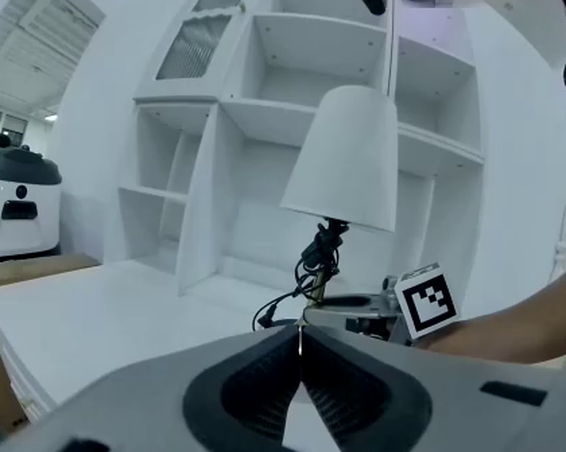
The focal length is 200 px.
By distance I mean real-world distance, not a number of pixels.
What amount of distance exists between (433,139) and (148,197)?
33.47 inches

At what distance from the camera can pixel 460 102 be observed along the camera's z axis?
0.44m

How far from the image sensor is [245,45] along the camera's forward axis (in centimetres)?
46.8

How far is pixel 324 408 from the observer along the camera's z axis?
0.249 feet

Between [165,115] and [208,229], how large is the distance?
378mm

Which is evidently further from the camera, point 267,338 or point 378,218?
point 378,218

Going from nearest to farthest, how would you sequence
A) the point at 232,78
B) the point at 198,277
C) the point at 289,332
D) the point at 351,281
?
the point at 289,332
the point at 232,78
the point at 198,277
the point at 351,281

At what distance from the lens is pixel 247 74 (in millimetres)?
539

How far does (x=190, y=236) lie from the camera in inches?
19.18

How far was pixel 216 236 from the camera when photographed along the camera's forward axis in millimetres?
634

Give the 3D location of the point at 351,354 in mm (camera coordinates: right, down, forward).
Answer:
(26, 50, 69)

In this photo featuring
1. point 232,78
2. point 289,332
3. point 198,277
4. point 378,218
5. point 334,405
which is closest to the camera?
point 334,405

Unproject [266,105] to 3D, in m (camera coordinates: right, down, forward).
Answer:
(-0.041, -0.276, 0.428)

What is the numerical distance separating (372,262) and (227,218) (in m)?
0.52

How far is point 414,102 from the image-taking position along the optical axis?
1.970 feet

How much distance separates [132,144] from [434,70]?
0.94 metres

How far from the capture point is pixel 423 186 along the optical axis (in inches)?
23.84

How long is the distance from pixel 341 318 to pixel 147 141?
0.72 meters

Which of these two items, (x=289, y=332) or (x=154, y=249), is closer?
(x=289, y=332)

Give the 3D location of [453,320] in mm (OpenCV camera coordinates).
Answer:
(193, 110, 176)

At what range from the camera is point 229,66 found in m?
0.44

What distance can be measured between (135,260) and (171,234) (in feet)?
0.55

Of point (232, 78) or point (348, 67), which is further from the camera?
point (348, 67)
